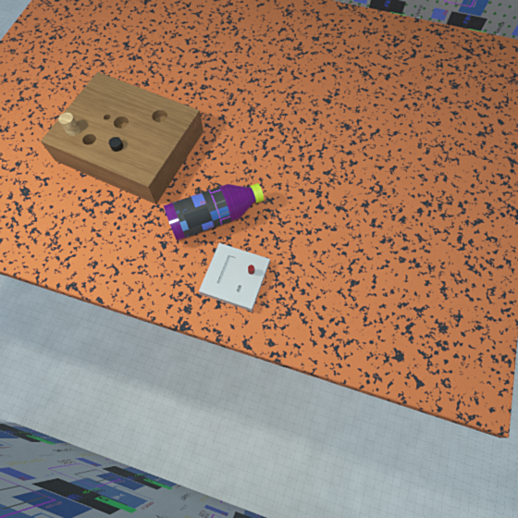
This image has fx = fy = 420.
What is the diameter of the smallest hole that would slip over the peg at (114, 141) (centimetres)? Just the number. 2
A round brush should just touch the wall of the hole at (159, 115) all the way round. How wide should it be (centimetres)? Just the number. 3
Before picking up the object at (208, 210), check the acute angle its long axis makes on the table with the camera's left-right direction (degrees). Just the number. 22
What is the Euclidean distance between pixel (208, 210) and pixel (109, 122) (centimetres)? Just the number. 25
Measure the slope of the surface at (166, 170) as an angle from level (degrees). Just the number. 89
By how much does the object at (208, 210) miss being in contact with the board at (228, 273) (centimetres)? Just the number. 3
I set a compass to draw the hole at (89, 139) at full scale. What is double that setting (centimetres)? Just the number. 2
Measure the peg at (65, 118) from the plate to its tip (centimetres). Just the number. 3
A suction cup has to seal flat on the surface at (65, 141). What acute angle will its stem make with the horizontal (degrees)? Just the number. 90
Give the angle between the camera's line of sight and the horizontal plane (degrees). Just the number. 67
